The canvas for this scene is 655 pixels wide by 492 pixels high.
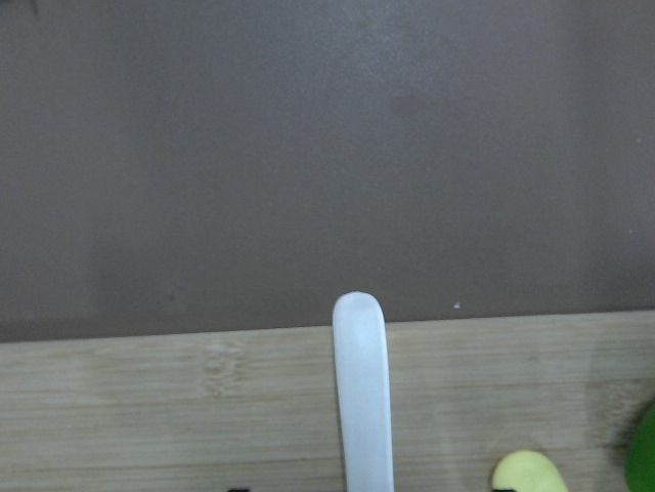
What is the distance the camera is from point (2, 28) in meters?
0.179

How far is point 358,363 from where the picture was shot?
15.4cm

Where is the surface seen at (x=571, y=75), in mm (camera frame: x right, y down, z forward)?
(90, -63, 176)

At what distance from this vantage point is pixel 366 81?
17.7cm

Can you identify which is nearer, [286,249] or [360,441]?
[360,441]

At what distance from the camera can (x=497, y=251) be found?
0.176m

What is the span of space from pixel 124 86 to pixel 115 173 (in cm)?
3.3

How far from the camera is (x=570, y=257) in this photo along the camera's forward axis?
0.175 metres

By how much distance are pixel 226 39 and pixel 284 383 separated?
0.417 ft

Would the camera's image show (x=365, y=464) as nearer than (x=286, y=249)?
Yes

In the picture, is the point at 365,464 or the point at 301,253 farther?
the point at 301,253

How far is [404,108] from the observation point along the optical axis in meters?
0.177

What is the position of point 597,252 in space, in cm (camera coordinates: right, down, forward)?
(9.9, 0.3, 17.5)

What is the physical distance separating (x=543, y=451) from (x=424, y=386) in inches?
1.77

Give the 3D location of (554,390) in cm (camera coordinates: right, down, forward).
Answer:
(7.5, 4.9, 15.8)

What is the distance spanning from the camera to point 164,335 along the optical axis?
0.551ft

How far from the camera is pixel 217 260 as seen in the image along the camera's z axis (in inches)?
6.99

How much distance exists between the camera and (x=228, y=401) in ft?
0.522

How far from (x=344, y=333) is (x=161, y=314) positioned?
7.2cm

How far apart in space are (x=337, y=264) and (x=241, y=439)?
2.70 inches

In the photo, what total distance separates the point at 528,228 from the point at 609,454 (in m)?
0.081
